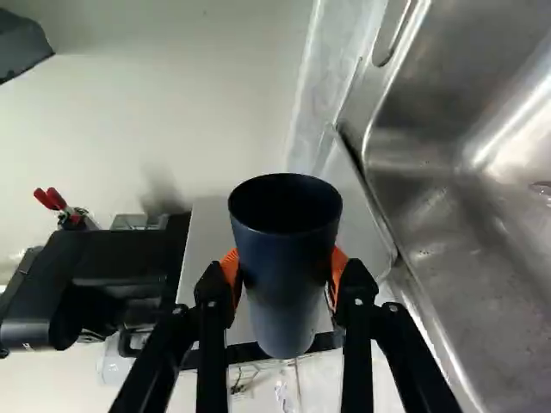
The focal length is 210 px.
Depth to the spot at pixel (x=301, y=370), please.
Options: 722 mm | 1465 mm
722 mm
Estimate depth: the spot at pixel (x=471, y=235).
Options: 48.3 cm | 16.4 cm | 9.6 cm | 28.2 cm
28.2 cm
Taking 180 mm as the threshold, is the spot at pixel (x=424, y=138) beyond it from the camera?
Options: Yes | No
Yes
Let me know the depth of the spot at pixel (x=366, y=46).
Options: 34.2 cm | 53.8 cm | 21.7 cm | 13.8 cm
34.2 cm
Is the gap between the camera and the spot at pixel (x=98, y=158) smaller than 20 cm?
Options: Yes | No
No
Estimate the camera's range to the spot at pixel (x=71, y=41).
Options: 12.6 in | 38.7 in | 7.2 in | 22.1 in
12.6 in
